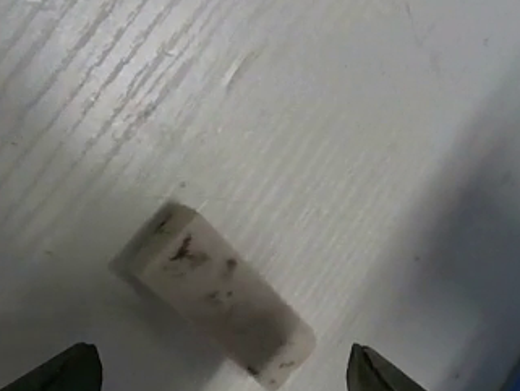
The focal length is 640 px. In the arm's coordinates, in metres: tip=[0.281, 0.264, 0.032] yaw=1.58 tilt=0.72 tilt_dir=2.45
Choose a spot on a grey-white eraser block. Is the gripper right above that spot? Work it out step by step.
Grey-white eraser block: at (185, 262)
Where the gripper would land: (204, 344)
Gap right in the image ≈ -0.005 m
Gap up in the image ≈ 0.022 m
Image right, in the arm's axes = (cos(yaw), sin(yaw)) = (cos(1.58), sin(1.58)) = (-0.009, 1.000)
Image up, in the arm's axes = (-sin(yaw), cos(yaw)) = (-1.000, -0.009)
Move = gap right × image right + gap up × image up = -0.005 × (-0.009, 1.000) + 0.022 × (-1.000, -0.009) = (-0.022, -0.005) m
Goal = tip + move = (0.281, 0.264) + (-0.022, -0.005) = (0.259, 0.259) m
Length of the move = √((-0.022)² + (-0.005)²) = 0.023 m
Lined up (within 0.02 m)? 0.023 ≥ 0.02, so no
